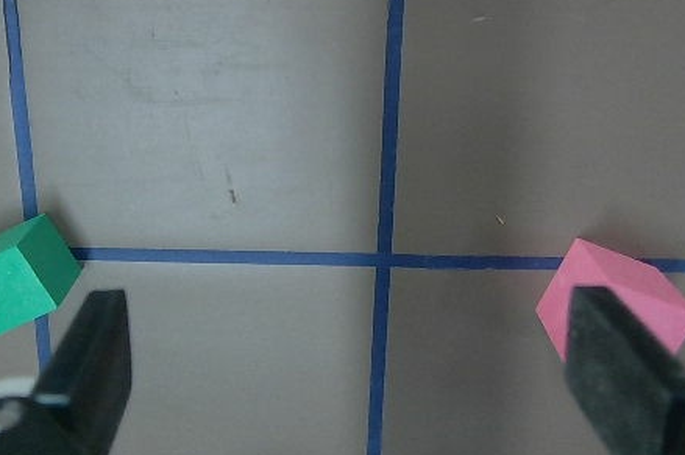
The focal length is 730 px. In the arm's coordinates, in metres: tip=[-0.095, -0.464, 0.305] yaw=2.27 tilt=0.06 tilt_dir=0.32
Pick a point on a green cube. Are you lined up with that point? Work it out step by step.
Green cube: pixel (17, 278)
Where the gripper would land: (335, 57)
Gap right in the picture ≈ -0.197 m
Gap up in the picture ≈ -0.126 m
Picture right, in the arm's axes = (cos(yaw), sin(yaw)) = (cos(2.27), sin(2.27)) = (-0.644, 0.765)
Picture up, in the arm's axes = (-sin(yaw), cos(yaw)) = (-0.765, -0.644)
Move = gap right × picture right + gap up × picture up = -0.197 × (-0.644, 0.765) + (-0.126) × (-0.765, -0.644) = (0.223, -0.070) m
New position = tip + move = (-0.095, -0.464) + (0.223, -0.070) = (0.128, -0.534) m
Length of the move = √(0.223² + (-0.070)²) = 0.234 m
Lined up (within 0.02 m)? 0.234 ≥ 0.02, so no
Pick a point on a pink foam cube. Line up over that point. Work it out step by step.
Pink foam cube: pixel (648, 293)
Where the gripper would land: (335, 57)
Gap right in the picture ≈ 0.184 m
Gap up in the picture ≈ -0.136 m
Picture right, in the arm's axes = (cos(yaw), sin(yaw)) = (cos(2.27), sin(2.27)) = (-0.644, 0.765)
Picture up, in the arm's axes = (-sin(yaw), cos(yaw)) = (-0.765, -0.644)
Move = gap right × picture right + gap up × picture up = 0.184 × (-0.644, 0.765) + (-0.136) × (-0.765, -0.644) = (-0.014, 0.228) m
New position = tip + move = (-0.095, -0.464) + (-0.014, 0.228) = (-0.109, -0.236) m
Length of the move = √((-0.014)² + 0.228²) = 0.228 m
Lined up already (within 0.02 m)? 0.228 ≥ 0.02, so no
